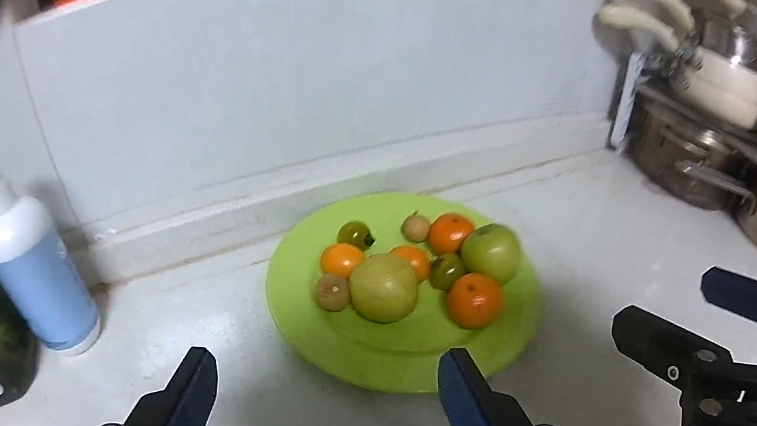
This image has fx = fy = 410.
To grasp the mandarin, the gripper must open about 1.6 inches.
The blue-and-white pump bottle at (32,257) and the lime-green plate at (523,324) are 13.7 inches apart.
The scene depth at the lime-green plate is 10.7 inches.
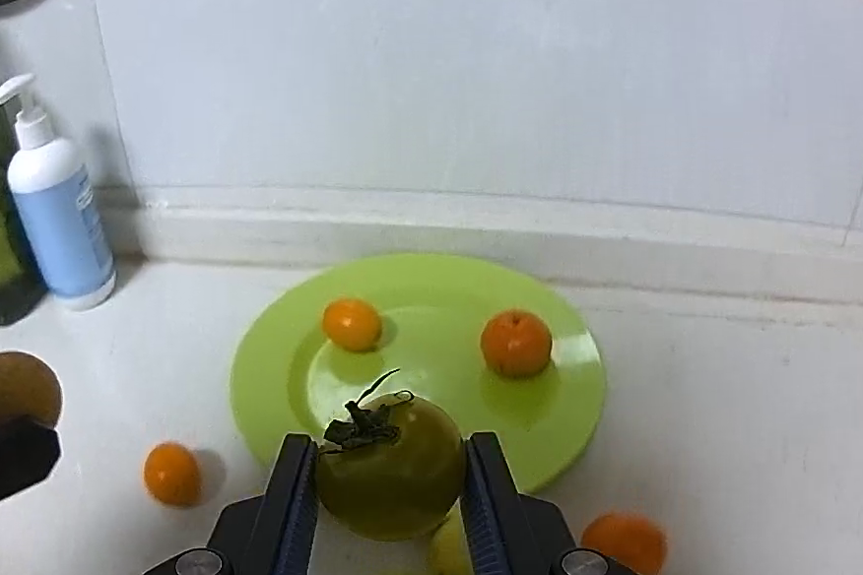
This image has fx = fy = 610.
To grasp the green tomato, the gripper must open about 1.1 inches.
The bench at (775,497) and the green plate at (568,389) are 5.5 inches apart.
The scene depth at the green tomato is 4.0 inches.
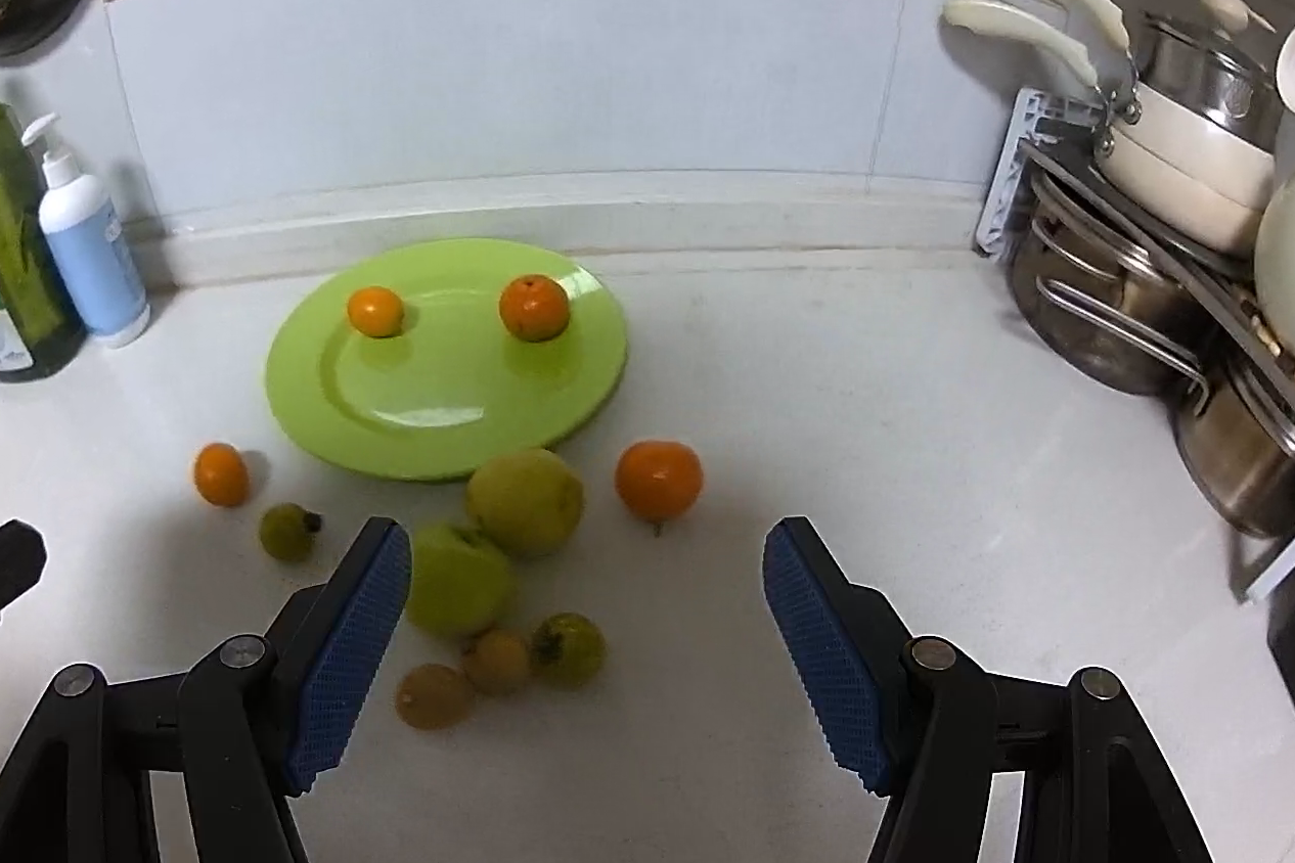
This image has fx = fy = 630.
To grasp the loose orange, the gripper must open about 1.6 inches.
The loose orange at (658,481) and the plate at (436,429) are 5.0 inches apart.
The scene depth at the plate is 13.1 inches.
